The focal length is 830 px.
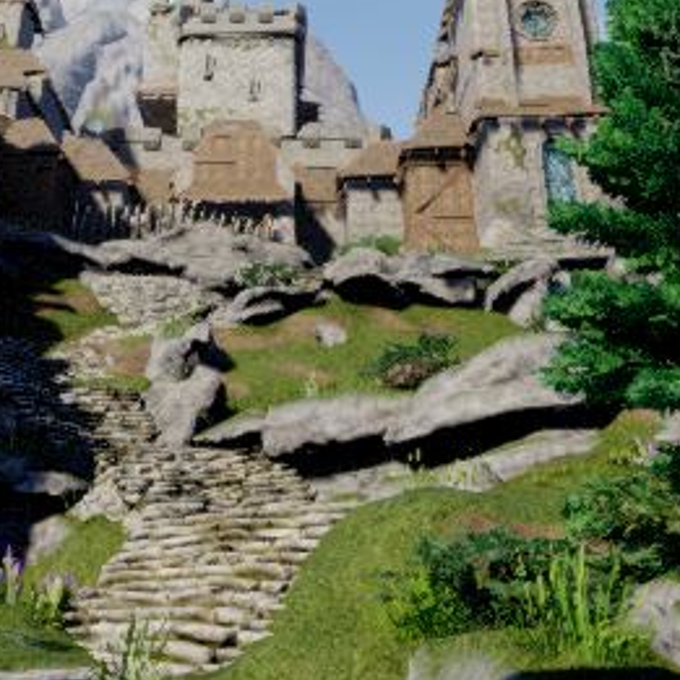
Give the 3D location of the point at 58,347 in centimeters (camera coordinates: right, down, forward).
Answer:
(-863, 20, 2467)

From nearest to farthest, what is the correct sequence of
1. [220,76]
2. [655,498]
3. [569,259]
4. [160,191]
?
1. [655,498]
2. [569,259]
3. [160,191]
4. [220,76]

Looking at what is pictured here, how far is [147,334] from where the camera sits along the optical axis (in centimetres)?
2558

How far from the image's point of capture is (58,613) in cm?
1184

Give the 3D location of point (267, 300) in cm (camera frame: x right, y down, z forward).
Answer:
(-245, -134, 2661)

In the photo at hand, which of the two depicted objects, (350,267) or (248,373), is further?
(350,267)

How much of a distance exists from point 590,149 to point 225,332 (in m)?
17.3

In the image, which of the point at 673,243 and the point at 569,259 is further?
the point at 569,259

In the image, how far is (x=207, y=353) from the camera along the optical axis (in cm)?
2294

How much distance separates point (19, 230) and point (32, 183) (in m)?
8.58

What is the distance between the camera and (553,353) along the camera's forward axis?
14739mm

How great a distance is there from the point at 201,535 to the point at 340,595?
4086 millimetres

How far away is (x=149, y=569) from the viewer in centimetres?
1273

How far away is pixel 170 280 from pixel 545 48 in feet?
70.0

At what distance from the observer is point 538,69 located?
39.7 meters

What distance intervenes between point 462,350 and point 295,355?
4.87 metres

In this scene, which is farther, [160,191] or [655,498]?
[160,191]

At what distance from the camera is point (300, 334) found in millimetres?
25713

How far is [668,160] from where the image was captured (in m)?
8.81

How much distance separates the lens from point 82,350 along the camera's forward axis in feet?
80.6

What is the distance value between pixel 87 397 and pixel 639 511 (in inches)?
610

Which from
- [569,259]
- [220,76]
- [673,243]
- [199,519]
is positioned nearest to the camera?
[673,243]

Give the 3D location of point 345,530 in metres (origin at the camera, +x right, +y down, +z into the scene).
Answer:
(-0.02, 2.32, 10.98)
